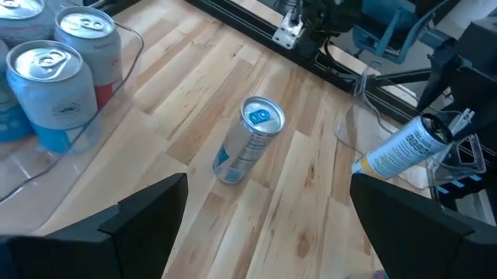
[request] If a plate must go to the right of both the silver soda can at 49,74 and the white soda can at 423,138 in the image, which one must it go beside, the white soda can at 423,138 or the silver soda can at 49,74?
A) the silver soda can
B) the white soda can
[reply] B
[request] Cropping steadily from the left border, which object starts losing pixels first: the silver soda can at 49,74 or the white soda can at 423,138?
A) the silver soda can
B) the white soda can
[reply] A
